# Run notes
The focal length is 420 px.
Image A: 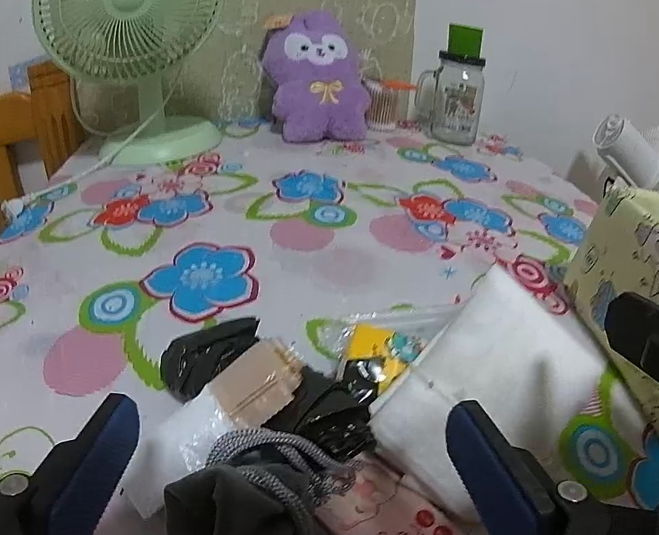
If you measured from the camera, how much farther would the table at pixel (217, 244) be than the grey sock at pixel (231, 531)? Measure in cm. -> about 22.3 cm
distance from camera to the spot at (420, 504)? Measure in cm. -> about 15.6 cm
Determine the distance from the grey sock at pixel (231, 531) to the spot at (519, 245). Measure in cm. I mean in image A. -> about 34.1 cm
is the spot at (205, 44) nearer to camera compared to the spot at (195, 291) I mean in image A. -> no
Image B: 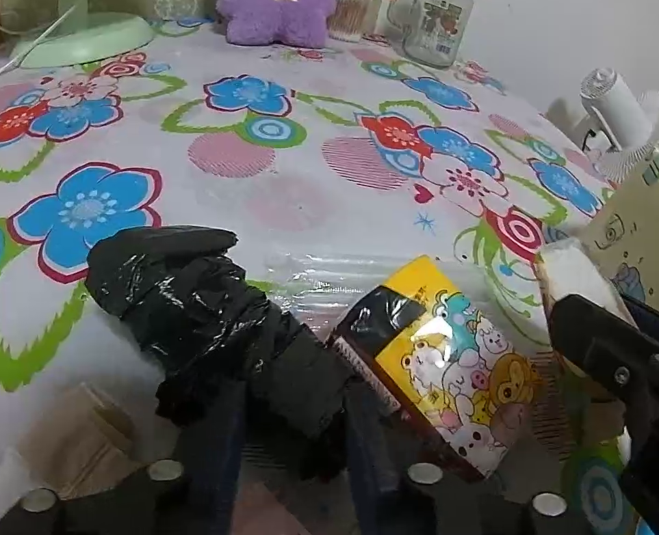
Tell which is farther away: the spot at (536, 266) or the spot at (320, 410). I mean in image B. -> the spot at (536, 266)
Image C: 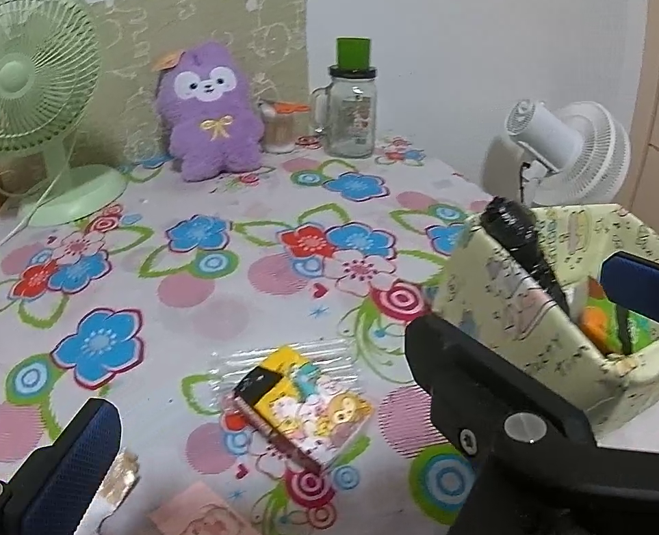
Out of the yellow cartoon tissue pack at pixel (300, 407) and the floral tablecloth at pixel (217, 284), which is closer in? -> the yellow cartoon tissue pack
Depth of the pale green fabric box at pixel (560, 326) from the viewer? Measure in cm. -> about 19.6 cm
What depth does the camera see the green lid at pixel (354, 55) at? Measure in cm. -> about 55.9 cm
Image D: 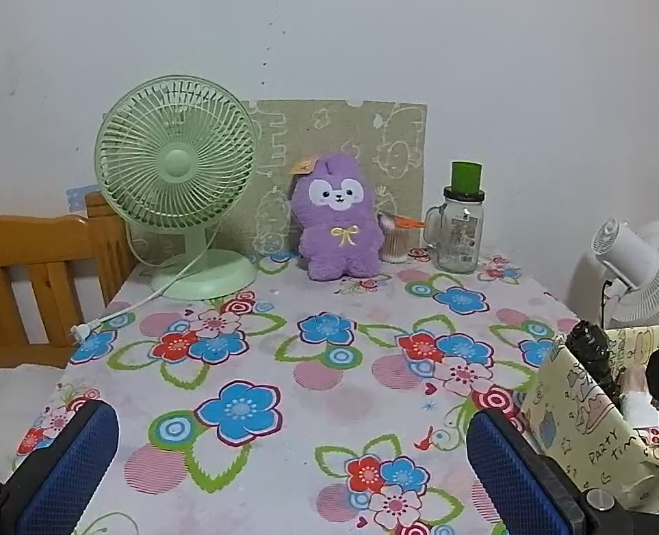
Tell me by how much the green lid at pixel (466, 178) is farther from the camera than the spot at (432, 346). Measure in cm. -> about 16.4 cm
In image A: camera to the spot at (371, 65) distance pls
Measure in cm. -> about 65.1 cm
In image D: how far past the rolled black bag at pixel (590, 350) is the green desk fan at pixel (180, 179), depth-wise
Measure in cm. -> about 20.5 cm
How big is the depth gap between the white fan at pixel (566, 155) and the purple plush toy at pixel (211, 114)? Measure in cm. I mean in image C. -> about 21.0 cm
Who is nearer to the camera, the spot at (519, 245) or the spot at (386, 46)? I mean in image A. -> the spot at (519, 245)
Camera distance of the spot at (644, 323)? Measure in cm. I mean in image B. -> about 11.5 cm
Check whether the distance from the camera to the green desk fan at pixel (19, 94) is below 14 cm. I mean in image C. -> no
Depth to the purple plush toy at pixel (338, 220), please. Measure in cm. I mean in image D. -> about 66.6 cm
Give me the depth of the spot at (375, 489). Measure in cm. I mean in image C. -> about 21.9 cm
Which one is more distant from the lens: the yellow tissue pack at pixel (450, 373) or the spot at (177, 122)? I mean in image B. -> the spot at (177, 122)
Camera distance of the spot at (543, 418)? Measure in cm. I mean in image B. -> about 16.0 cm
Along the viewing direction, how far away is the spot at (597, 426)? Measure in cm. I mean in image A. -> about 19.8 cm
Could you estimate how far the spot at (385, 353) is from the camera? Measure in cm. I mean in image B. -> about 13.2 cm
